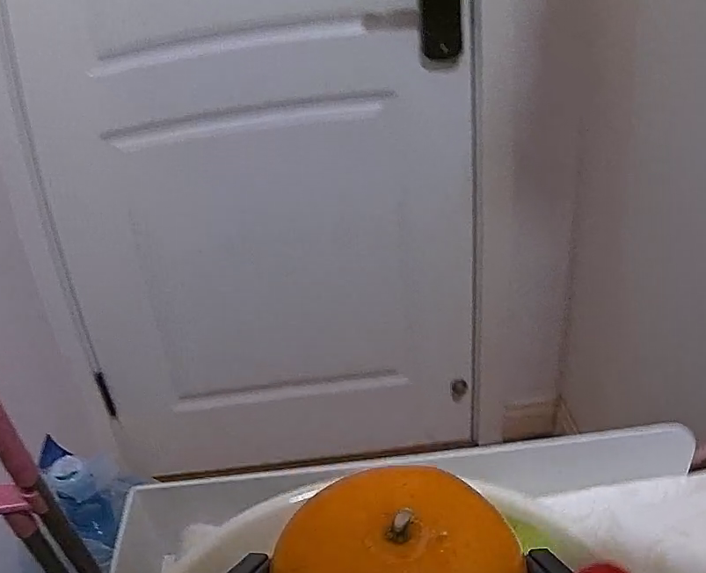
Q: What is the Euclidean distance between the spot at (197, 313) and the spot at (75, 43), in cm? Reply in plain English.
A: The direct distance between the spot at (197, 313) and the spot at (75, 43) works out to 55.1 cm.
Q: Estimate the distance that separates the spot at (373, 417) and the spot at (612, 240). In cm, please. Reply in plain English.
A: The direct distance between the spot at (373, 417) and the spot at (612, 240) works out to 62.8 cm.
Q: When you look at this picture and think about how far things are from the camera, which would you say is nearer, the spot at (373, 417) or the spot at (612, 240)? Reply in plain English.
A: Between the spot at (373, 417) and the spot at (612, 240), the one that comes first in depth is the spot at (612, 240).
Q: Report the point-to-point distance between the spot at (322, 404) and the spot at (214, 3). In cm, please. Reply in plain English.
A: The distance from the spot at (322, 404) to the spot at (214, 3) is 80.8 cm.
Q: Would the spot at (197, 313) be farther from the viewpoint than the spot at (214, 3)? Write 1 for yes and 0 for no.
A: 1
Q: What's the range from the camera to the spot at (568, 224), in cm? Reply in plain English.
A: From the lens, the spot at (568, 224) is about 118.1 cm away.
Q: Which sits further from the lens, the spot at (322, 404) or the spot at (75, 43)? Reply in plain English.
A: Depth comparison of the spot at (75, 43) and the spot at (322, 404): the farther is the spot at (322, 404).
